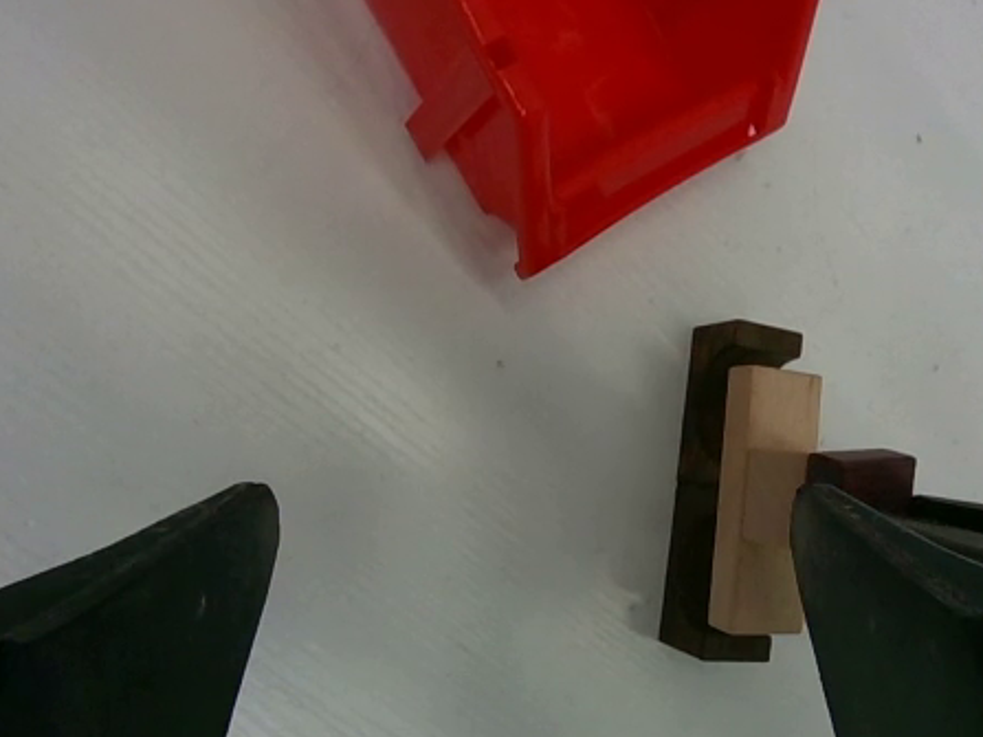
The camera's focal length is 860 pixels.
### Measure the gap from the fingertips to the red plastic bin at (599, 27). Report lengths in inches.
9.4 inches

